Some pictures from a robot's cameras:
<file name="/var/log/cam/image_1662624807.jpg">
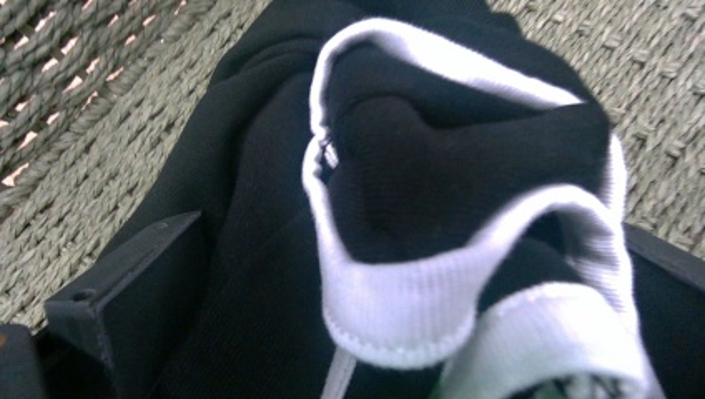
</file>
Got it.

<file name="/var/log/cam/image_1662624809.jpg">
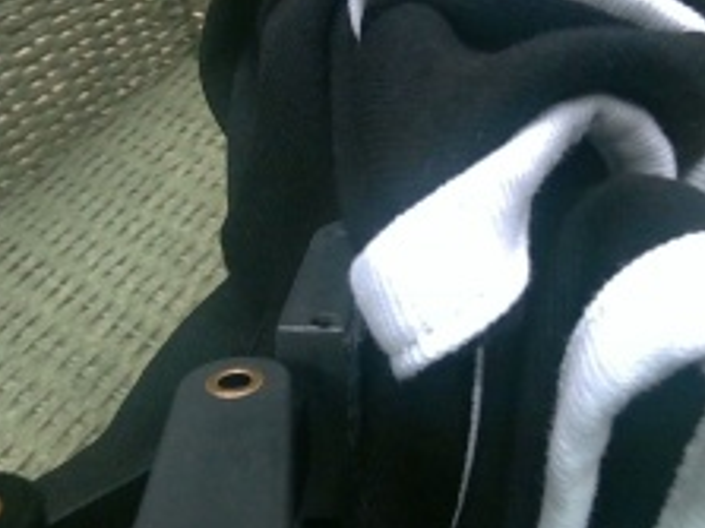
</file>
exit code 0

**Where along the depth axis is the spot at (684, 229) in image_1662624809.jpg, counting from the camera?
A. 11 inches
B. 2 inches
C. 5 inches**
B. 2 inches

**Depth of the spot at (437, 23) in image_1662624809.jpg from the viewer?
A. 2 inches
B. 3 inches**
B. 3 inches

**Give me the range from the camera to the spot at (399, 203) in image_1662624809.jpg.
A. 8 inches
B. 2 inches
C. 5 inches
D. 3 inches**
D. 3 inches

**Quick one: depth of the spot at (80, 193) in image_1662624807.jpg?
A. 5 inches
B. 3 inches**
A. 5 inches

